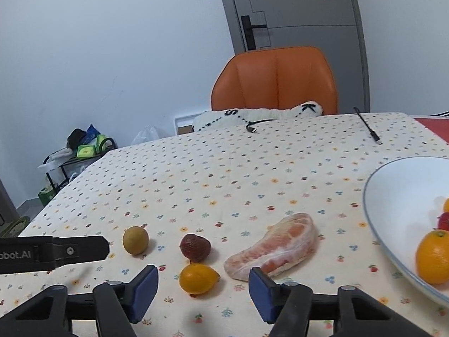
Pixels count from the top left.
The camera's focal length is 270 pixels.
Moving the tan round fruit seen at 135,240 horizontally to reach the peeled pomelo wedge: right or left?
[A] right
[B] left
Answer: A
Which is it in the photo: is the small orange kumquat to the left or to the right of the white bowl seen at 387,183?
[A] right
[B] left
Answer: B
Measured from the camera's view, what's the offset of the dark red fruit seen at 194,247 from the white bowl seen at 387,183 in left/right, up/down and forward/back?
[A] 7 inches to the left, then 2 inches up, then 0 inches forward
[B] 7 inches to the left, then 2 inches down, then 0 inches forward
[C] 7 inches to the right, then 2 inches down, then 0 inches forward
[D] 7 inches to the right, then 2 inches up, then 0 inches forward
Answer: B
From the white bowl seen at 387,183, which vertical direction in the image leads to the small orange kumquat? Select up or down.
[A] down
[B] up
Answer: A
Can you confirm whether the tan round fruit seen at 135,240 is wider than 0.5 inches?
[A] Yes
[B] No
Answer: A
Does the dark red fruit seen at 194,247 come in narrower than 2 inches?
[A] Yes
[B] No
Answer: A
